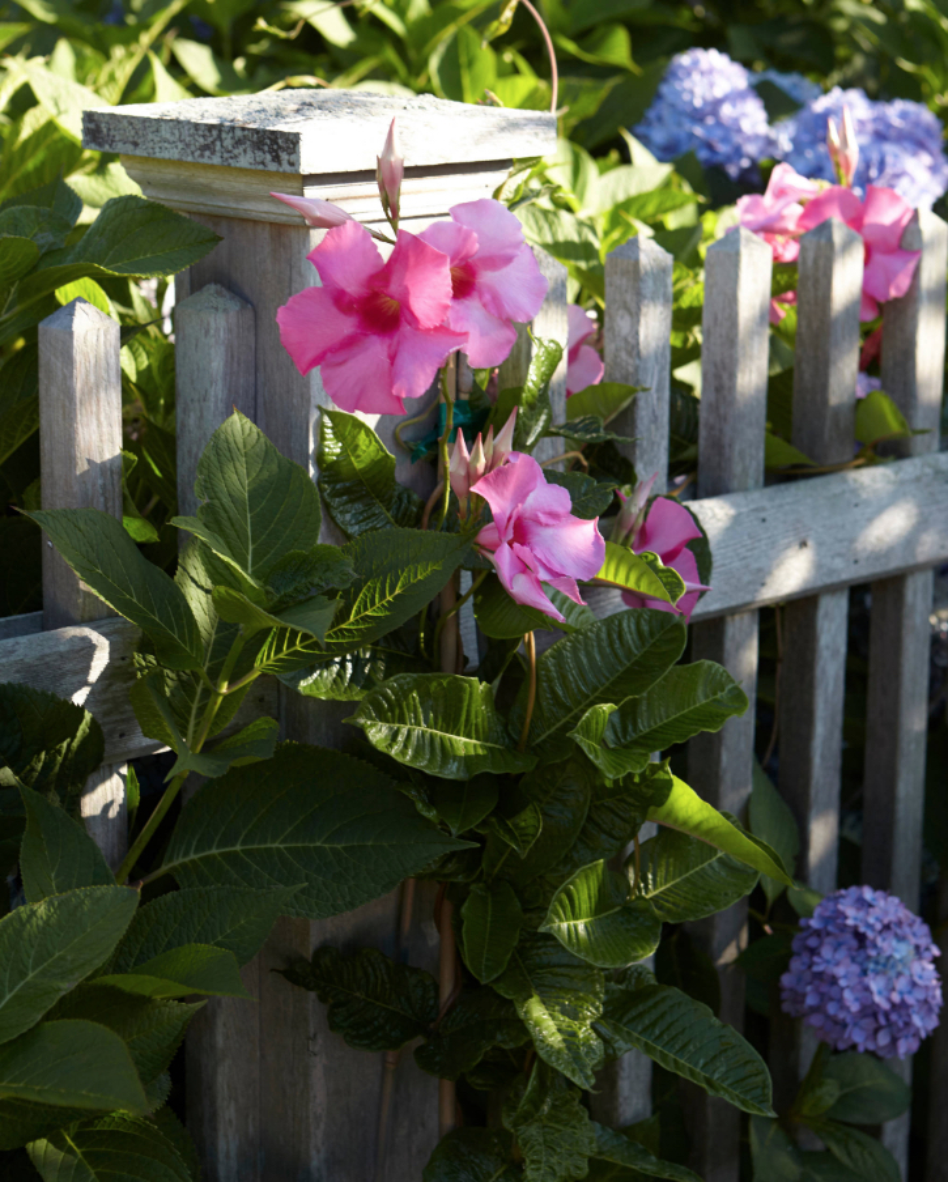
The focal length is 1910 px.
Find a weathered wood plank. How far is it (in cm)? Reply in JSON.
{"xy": [83, 488], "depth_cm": 94.2}
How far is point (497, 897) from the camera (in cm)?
99.0
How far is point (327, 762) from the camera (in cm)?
94.0
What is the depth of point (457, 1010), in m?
1.040
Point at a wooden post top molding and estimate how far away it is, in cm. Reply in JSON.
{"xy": [314, 149], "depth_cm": 91.1}
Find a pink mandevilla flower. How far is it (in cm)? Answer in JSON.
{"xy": [372, 319], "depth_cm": 89.7}
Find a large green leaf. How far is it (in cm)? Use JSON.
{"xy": [305, 832], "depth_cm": 93.1}
